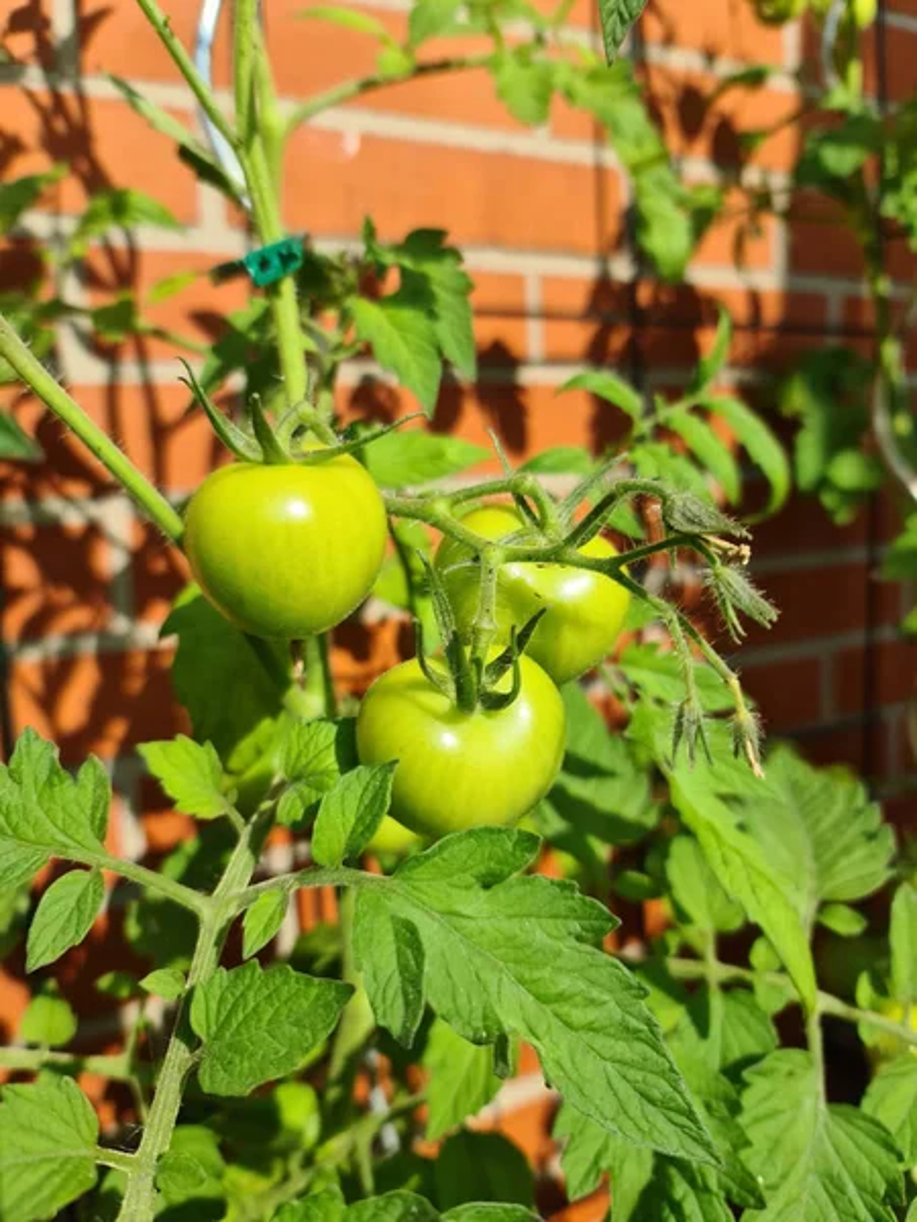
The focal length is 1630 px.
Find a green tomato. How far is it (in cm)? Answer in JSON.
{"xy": [461, 750], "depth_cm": 42.4}
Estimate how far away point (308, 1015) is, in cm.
39.4
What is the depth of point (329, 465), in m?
0.43
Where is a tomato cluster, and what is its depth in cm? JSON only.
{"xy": [406, 711], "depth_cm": 42.9}
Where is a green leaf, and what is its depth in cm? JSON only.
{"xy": [541, 984], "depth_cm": 39.0}
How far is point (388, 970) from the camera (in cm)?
39.5
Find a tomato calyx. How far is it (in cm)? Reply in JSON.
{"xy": [473, 658], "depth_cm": 42.2}
